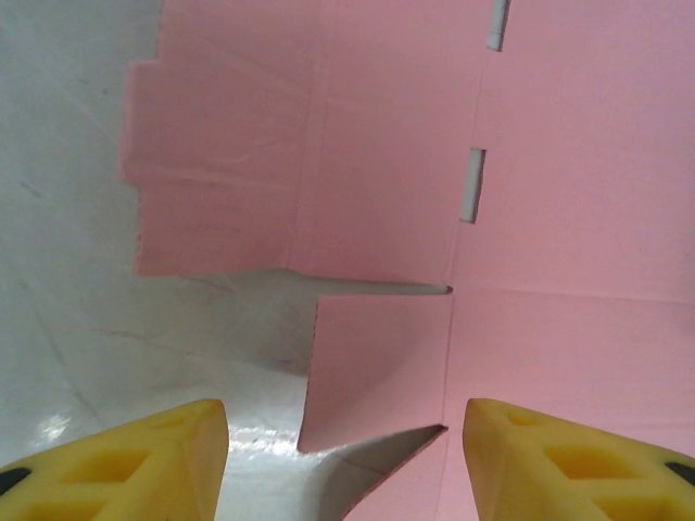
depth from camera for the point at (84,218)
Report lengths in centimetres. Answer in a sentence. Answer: It's roughly 9.3 centimeters from the lens.
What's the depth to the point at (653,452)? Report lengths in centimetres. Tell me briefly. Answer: Somewhere near 6.6 centimeters.
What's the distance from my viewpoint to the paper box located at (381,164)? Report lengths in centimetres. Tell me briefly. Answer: 10.9 centimeters, roughly.
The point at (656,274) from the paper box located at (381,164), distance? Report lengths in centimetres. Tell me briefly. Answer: Around 10.1 centimeters, point to point.
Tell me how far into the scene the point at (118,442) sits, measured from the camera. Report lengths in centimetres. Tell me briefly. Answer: Close to 7.1 centimeters.
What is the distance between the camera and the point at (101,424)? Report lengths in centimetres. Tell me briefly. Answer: Approximately 10.1 centimeters.
